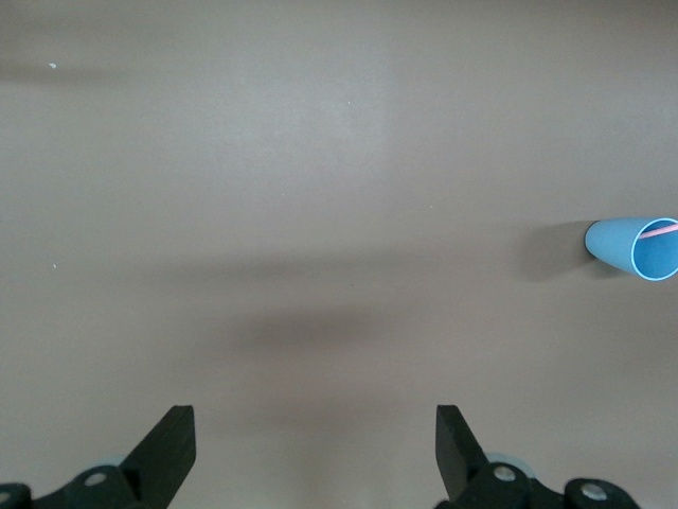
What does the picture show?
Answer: A blue cup with a thin pink object in it stands at the right of a plain greyish surface, with two black gripper fingers at the bottom.
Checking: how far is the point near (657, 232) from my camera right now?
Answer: 52.7 centimeters.
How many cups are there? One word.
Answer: One
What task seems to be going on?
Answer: The gripper may be about to handle the cup or the pink item in it, but the task isn't clear.
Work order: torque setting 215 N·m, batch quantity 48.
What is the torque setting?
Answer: The torque setting is 215 N·m.
